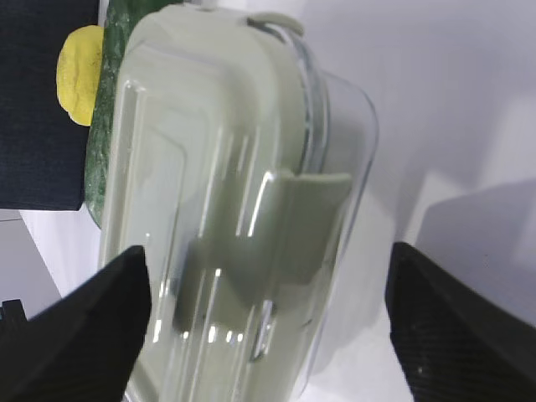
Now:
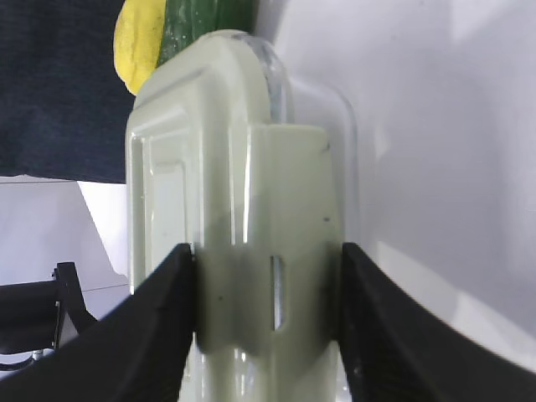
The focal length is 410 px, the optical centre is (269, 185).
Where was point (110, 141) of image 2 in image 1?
[55, 170]
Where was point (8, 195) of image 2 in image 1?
out of view
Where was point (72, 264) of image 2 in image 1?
[18, 301]
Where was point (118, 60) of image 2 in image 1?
[61, 92]
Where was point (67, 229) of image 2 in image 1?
[11, 271]
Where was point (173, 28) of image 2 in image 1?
[110, 63]
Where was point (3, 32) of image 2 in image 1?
out of view
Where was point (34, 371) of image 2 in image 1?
on the gripper
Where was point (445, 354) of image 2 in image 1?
on the gripper
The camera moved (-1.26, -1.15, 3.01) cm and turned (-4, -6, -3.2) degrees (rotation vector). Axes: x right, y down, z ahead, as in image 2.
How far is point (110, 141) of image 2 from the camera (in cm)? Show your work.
In image 1: (55, 170)
Lens distortion: small
Corrected for the turn = (55, 170) rotated by (4, 6, 3.2) degrees = (108, 132)
Disparity in y = 132 - 141 = -9 px, too small to triangulate
Depth by eye: about 33.9 cm
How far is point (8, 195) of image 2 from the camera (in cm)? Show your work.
In image 1: out of view, so can't triangulate
Depth by eye: about 118.2 cm
